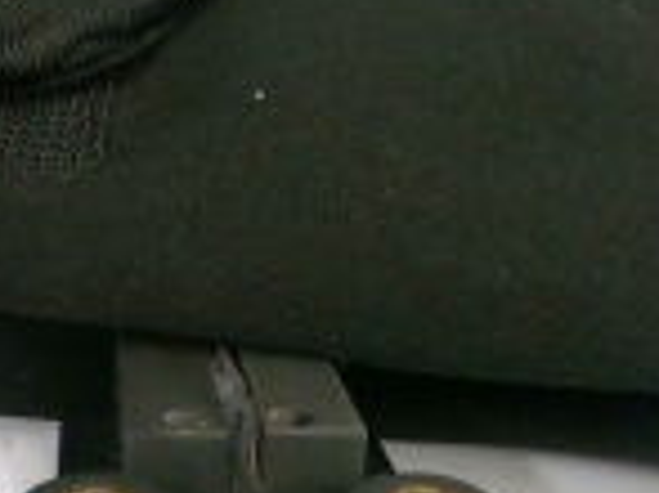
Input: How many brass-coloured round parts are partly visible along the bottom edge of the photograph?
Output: Two brass-coloured round parts are partly visible along the bottom edge.
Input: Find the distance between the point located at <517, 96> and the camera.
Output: 9.2 centimeters.
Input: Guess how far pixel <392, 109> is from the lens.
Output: 8.9 centimeters.
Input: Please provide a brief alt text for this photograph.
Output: Close-up of dark material above a gripper
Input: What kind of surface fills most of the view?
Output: A dark, fabric-like surface fills most of the view.
